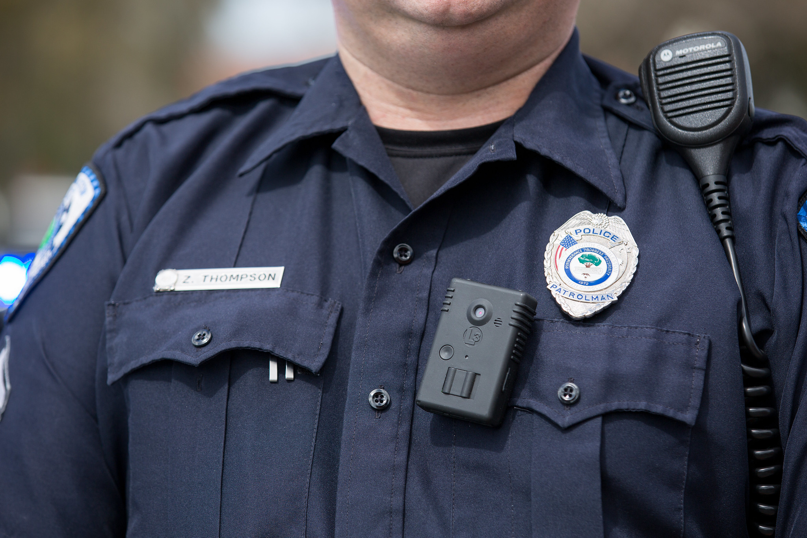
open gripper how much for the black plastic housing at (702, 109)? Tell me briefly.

roughly 5.8 centimeters

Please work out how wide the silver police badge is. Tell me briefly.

5.7 centimeters, roughly.

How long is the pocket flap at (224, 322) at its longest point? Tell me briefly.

12.9 centimeters end to end.

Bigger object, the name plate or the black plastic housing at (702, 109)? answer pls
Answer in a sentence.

That's the black plastic housing.

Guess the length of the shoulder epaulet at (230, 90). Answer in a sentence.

It comes to about 16.1 centimeters.

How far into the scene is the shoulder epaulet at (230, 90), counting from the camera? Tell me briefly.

Around 73.0 centimeters.

